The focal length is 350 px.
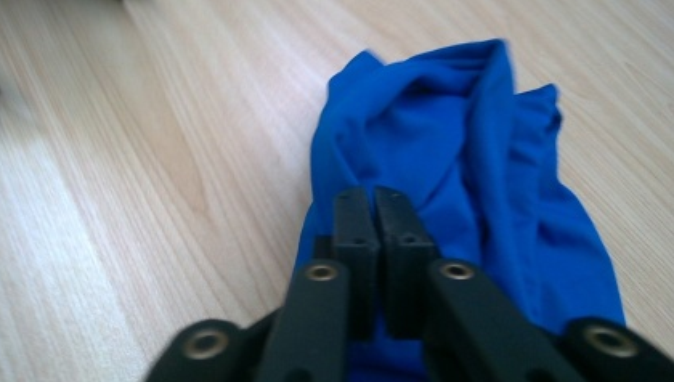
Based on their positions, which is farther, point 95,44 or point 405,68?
point 95,44

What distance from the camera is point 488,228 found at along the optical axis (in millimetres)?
127

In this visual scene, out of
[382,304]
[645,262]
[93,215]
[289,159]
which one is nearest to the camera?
[382,304]

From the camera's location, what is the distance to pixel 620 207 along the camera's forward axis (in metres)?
0.19

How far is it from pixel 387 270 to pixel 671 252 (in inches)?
7.84

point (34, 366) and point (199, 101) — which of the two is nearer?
point (34, 366)

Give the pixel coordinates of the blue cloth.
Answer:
[469, 198]

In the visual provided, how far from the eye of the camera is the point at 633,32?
26.7cm

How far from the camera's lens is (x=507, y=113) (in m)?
0.15

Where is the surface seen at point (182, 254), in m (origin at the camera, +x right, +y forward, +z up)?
(-0.058, 0.129, -0.024)

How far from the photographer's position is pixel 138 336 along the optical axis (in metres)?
0.12

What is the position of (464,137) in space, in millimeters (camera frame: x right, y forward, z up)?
(50, 137, 21)

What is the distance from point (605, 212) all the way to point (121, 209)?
232 millimetres

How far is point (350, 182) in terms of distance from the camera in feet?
0.35

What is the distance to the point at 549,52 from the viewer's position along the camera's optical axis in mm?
234

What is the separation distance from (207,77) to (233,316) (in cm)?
11.0

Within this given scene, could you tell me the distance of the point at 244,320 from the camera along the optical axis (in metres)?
0.12

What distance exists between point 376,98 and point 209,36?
10.5cm
